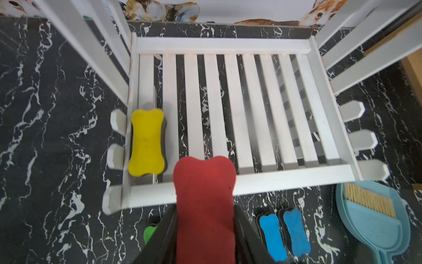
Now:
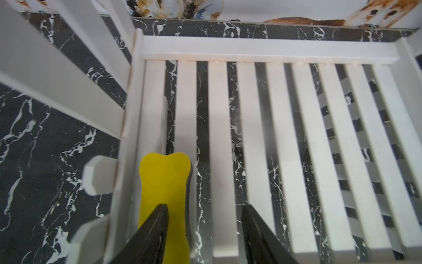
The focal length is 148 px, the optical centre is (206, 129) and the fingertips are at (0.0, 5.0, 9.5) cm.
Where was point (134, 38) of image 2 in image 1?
[131, 39]
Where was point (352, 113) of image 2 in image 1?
[281, 88]
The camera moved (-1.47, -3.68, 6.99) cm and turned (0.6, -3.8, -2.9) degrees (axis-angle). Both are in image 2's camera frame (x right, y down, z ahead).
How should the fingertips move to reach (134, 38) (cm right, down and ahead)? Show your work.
In image 1: (131, 39)
Lens distortion: small
With the camera's turn undone = (131, 39) rotated by (-0.6, 3.8, 2.9) degrees = (148, 40)
Parallax in x = 148 - 134 = 14 px
Pixels from centre = 148 - 206 = -58 px
Depth = (focal length * move right - pixels from centre * move ahead) / parallax = (148 * (-1.47) - (-58) * 6.99) / 14 = (-217.56 - (-405.42)) / 14 = 187.86 / 14 = 13.4 cm
Right of the camera: about -6.6 cm
Down from the camera: about -7.7 cm
From the fingertips = (right, down, depth) - fingertips = (-6.6, -7.7, 13.4) - (0.0, 5.0, 9.5) = (-6.6, -12.7, 3.9) cm
Is that point where the fingertips would close? no
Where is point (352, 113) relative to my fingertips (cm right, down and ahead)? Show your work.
In image 1: (281, 88)
Lens distortion: small
With the camera's turn undone = (281, 88) rotated by (-0.6, 3.8, 2.9) degrees = (296, 92)
Parallax in x = 296 - 352 = -56 px
Pixels from centre = 296 - 206 = 90 px
Depth = (focal length * move right - pixels from centre * move ahead) / parallax = (148 * (-1.47) - 90 * 6.99) / (-56) = (-217.56 - 629.1) / (-56) = -846.66 / (-56) = 15.1 cm
Right of the camera: about 15.0 cm
Down from the camera: about -1.4 cm
From the fingertips = (right, down, depth) - fingertips = (15.0, -1.4, 15.1) - (0.0, 5.0, 9.5) = (15.0, -6.4, 5.6) cm
Is that point where the fingertips would close? no
